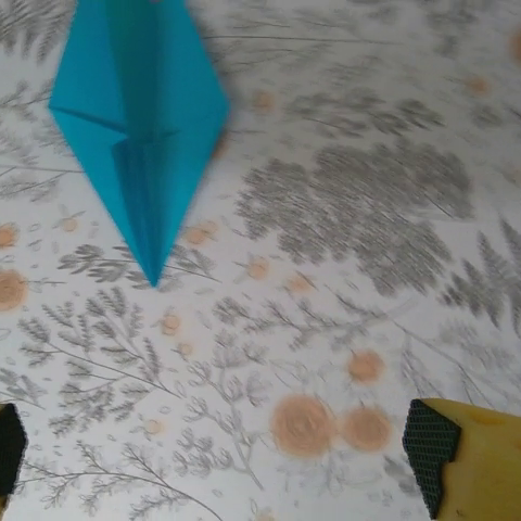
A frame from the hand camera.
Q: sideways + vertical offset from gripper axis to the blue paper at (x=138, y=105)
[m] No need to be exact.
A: Move the gripper 0.05 metres to the left and 0.05 metres up.
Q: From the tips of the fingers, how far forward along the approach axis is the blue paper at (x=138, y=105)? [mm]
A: That'd be 230 millimetres.
